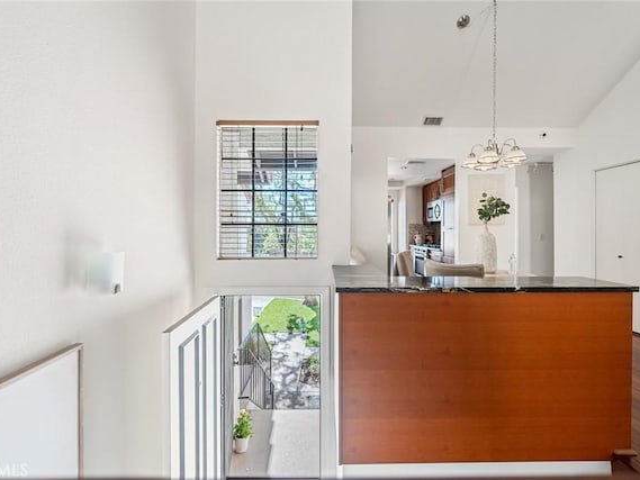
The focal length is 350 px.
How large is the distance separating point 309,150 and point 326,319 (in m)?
1.41

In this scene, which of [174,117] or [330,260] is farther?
[330,260]

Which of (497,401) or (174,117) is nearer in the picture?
(497,401)

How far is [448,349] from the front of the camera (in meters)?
1.67

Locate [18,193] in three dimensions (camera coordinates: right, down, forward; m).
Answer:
(-0.94, -0.14, 1.10)

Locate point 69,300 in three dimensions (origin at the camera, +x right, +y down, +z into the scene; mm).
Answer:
(-957, 232, 1345)

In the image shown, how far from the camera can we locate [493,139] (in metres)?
4.94

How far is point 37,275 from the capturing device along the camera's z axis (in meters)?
1.19

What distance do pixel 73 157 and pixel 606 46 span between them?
5313mm

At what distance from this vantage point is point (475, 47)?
398cm

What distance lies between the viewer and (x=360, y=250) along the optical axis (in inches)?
199

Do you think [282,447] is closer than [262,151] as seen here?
No

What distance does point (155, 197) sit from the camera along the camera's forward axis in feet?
6.94

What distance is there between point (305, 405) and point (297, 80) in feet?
11.9

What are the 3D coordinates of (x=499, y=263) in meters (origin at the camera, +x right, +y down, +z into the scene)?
(2.90, 0.38, 5.52)

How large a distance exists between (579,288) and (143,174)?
2332 mm

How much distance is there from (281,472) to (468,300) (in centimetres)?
295

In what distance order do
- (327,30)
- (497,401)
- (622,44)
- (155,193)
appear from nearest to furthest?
(497,401), (155,193), (327,30), (622,44)

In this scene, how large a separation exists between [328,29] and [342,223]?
62.0 inches

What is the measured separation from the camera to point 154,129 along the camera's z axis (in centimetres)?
209

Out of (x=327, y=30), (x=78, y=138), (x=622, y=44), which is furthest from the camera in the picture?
(x=622, y=44)

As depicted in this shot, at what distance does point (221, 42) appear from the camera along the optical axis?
284 cm

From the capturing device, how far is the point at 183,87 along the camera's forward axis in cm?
257
